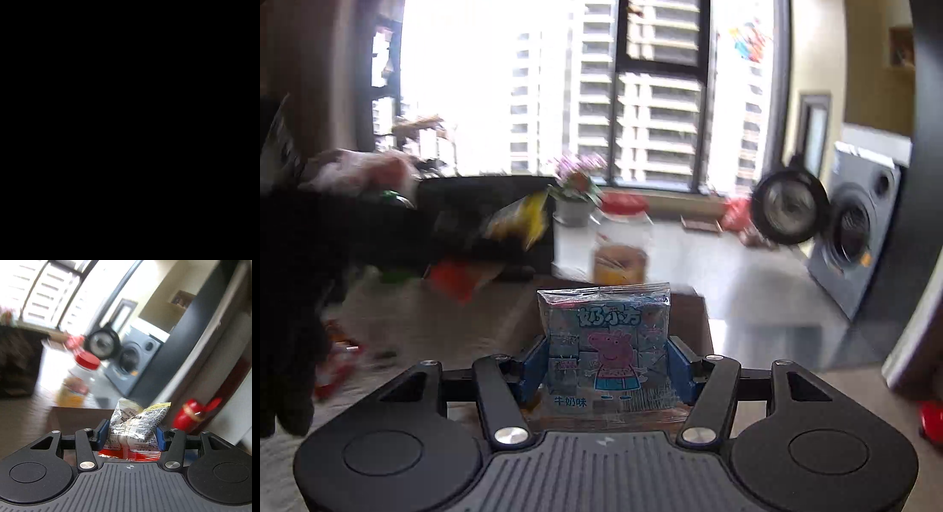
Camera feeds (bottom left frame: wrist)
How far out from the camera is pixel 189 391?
1.58m

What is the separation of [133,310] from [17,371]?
2.09 meters

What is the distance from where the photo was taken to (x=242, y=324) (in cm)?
124.5

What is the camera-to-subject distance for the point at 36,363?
0.28m

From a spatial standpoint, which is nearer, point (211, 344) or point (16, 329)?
point (16, 329)

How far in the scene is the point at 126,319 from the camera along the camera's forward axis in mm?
2069

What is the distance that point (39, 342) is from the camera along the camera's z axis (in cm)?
26.0

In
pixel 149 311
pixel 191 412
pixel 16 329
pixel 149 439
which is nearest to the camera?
pixel 149 439

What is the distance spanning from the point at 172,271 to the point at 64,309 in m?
1.81

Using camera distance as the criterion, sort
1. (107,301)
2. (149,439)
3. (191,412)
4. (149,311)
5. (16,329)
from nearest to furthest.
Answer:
(149,439) → (16,329) → (191,412) → (149,311) → (107,301)

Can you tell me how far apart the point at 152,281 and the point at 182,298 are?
1.755 ft

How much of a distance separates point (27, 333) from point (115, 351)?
1.79 metres

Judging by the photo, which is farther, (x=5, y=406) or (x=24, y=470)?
(x=5, y=406)

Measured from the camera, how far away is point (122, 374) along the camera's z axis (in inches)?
76.28

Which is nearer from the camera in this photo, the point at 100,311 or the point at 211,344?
the point at 211,344

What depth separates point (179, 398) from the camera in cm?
163.2

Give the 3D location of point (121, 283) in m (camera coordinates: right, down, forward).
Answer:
(-0.084, -1.805, 2.109)

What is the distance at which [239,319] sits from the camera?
1247mm

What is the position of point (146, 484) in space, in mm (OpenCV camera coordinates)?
(8, 39, 48)

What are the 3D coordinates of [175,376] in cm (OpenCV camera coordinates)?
(49.7, -9.7, 140.0)

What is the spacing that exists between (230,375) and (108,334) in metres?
1.67

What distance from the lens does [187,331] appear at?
1.39 m

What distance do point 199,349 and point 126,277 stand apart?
74.92 inches
